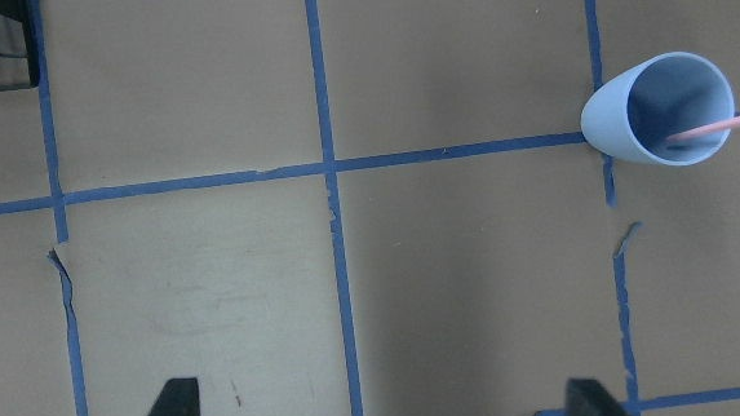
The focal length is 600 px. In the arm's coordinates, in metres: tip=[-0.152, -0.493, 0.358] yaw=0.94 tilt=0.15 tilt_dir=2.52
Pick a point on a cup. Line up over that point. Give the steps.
Cup: at (677, 92)
Spot straight below the gripper: (350, 259)
Gap right in the image ~ 0.254 m
Gap up in the image ~ 0.131 m
Image right, in the arm's axes = (cos(yaw), sin(yaw)) = (cos(0.94), sin(0.94)) = (0.590, 0.808)
Image up, in the arm's axes = (-sin(yaw), cos(yaw)) = (-0.808, 0.590)
Move = gap right * image right + gap up * image up = 0.254 * (0.590, 0.808) + 0.131 * (-0.808, 0.590) = (0.044, 0.283) m
New position = tip + move = (-0.152, -0.493) + (0.044, 0.283) = (-0.108, -0.210) m
Distance to move = sqrt(0.044**2 + 0.283**2) = 0.286 m
Lined up to begin with (within 0.02 m)? 0.286 >= 0.02, so no
